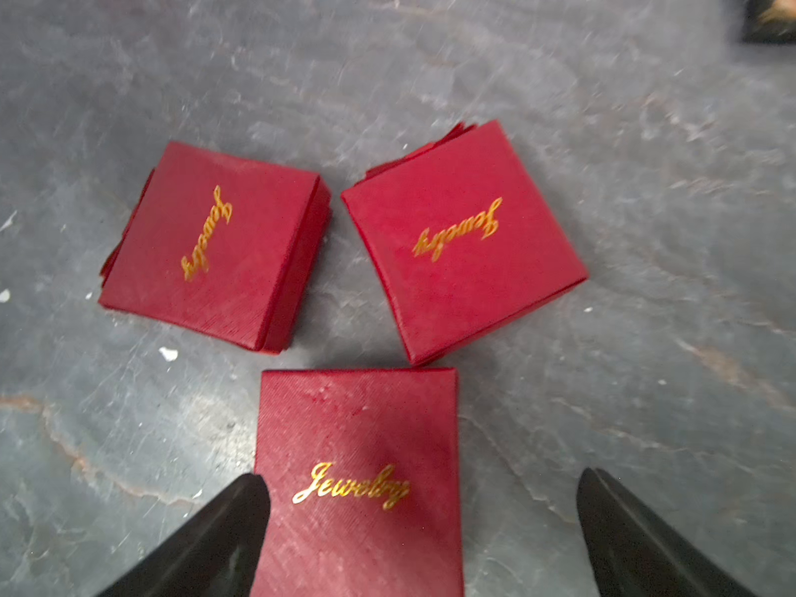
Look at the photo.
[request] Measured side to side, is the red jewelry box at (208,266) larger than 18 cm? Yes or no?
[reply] No.
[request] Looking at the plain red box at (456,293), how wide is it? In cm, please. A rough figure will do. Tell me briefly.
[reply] Around 8 cm, I'd say.
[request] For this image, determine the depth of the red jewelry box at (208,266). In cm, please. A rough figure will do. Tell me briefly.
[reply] Around 16 cm.
